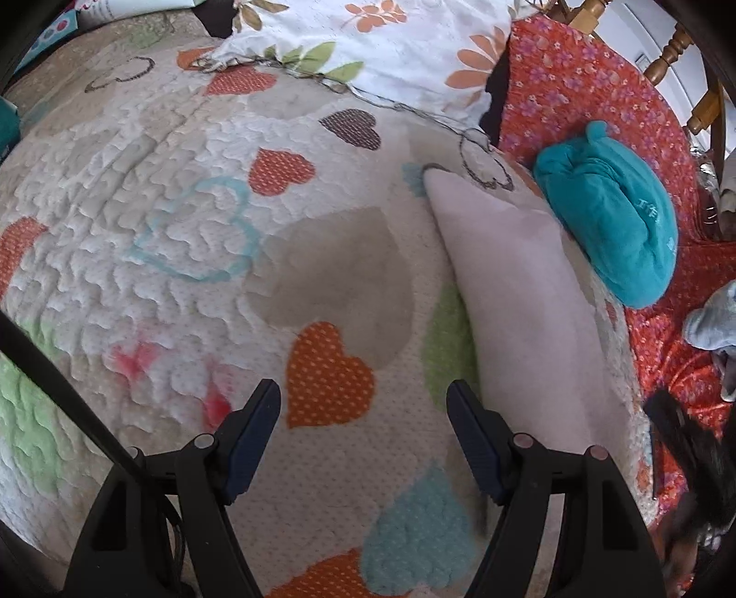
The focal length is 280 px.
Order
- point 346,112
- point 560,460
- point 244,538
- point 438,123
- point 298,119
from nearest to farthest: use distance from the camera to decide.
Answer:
point 560,460
point 244,538
point 298,119
point 346,112
point 438,123

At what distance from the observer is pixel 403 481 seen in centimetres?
13.9

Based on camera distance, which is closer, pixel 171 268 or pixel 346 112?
pixel 171 268

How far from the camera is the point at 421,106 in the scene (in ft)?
1.03

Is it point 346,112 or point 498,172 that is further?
point 498,172

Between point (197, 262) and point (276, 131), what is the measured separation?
158mm

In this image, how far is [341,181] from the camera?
0.733ft

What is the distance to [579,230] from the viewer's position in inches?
13.59

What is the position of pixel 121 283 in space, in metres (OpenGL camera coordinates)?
(-0.145, 0.015, -0.122)

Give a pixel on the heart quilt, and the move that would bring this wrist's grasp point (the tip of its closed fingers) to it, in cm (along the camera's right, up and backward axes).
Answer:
(184, 257), offset (-11.1, 6.6, -1.7)

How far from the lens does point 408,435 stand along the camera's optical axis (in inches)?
5.98

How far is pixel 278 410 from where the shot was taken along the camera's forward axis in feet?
0.35

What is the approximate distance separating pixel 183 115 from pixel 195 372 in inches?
9.73

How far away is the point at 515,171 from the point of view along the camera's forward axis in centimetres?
37.4

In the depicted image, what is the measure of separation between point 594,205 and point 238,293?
18.62 inches

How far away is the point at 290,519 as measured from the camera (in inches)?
4.35

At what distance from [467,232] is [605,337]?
1.063ft

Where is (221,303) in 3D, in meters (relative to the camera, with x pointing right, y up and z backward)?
(-0.081, 0.003, -0.146)
